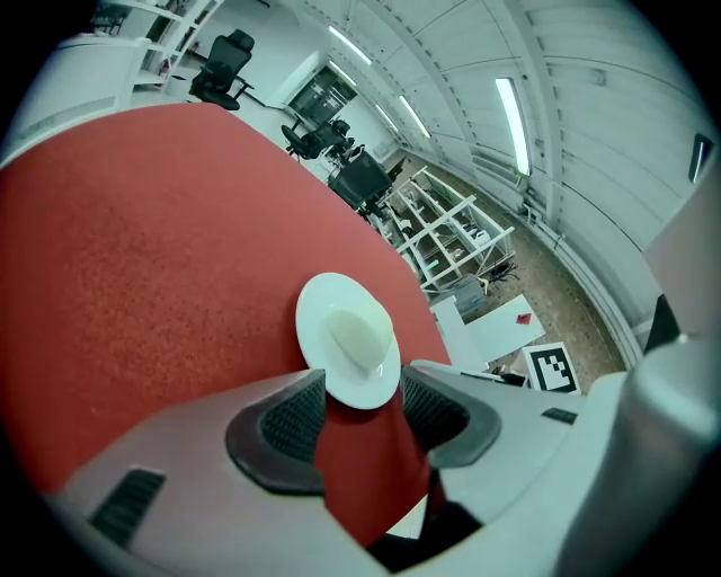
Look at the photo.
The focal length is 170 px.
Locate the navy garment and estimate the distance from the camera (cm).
Navy garment not visible

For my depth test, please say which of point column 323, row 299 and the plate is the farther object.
Point column 323, row 299

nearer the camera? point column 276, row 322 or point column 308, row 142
Point column 276, row 322

